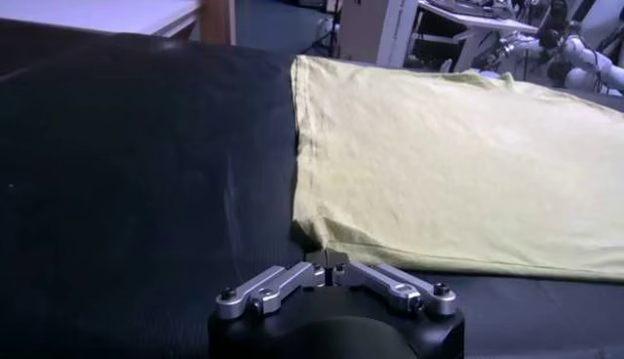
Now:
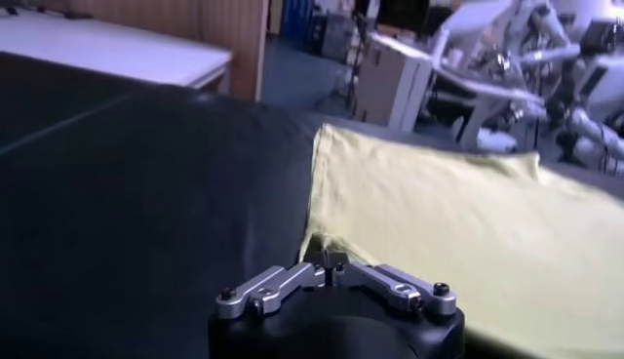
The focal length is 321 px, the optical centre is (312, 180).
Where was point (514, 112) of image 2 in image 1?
[504, 46]
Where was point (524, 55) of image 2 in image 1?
out of view
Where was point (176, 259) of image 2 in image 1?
[148, 215]
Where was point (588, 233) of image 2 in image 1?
[595, 154]
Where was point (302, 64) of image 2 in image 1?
[280, 15]
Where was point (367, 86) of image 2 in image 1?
[349, 30]
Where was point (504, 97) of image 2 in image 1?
[495, 26]
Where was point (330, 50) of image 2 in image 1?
[307, 0]
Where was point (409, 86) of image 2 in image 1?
[395, 22]
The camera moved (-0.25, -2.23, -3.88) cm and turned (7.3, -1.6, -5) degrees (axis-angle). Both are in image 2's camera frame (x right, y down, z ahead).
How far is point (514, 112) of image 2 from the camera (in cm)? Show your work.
Same point in image 1: (504, 46)
Lens distortion: small
Corrected for the turn = (504, 46) rotated by (-7.3, 1.6, 5) degrees = (517, 107)
Disparity in y = 107 - 112 = -5 px, too small to triangulate
Depth by eye: about 208.0 cm
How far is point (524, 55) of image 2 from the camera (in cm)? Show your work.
Same point in image 1: out of view, so can't triangulate
Depth by eye: about 251.2 cm
